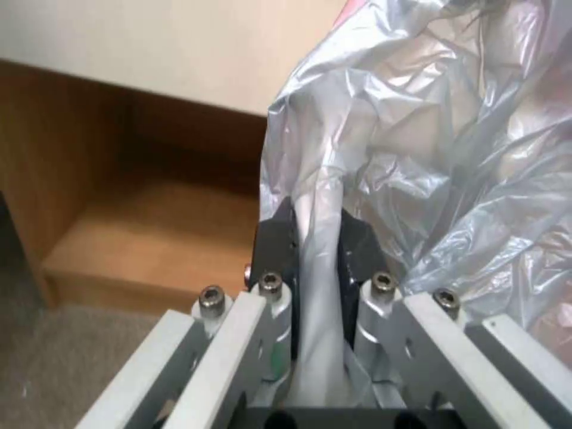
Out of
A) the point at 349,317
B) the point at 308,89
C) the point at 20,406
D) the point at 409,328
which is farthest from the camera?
the point at 20,406

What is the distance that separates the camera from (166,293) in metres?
0.406

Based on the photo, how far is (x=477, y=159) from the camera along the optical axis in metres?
0.157

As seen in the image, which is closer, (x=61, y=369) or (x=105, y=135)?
(x=61, y=369)

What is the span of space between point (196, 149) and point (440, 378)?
0.618 metres

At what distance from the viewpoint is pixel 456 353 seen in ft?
0.220

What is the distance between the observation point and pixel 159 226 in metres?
0.467

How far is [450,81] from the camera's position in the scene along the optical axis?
14.8 cm

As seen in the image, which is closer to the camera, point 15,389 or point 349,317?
point 349,317

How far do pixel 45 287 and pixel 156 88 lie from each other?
1.004ft

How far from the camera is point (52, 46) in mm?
250

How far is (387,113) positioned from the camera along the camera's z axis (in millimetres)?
145

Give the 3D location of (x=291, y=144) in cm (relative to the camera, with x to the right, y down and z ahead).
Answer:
(0.3, -2.6, 14.5)

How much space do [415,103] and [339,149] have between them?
0.047m

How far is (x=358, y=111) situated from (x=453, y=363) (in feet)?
0.323

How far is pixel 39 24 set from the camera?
24.2 cm

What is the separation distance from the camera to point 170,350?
0.073 meters

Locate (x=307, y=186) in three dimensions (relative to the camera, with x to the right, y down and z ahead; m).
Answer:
(0.010, -0.009, 0.132)

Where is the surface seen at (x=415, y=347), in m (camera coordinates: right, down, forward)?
(0.035, 0.027, 0.077)

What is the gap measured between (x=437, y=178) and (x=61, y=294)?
0.498 metres

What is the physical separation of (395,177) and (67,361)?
0.449 meters

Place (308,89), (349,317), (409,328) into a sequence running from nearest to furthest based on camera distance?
(409,328), (349,317), (308,89)

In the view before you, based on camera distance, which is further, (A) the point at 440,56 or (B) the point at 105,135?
(B) the point at 105,135
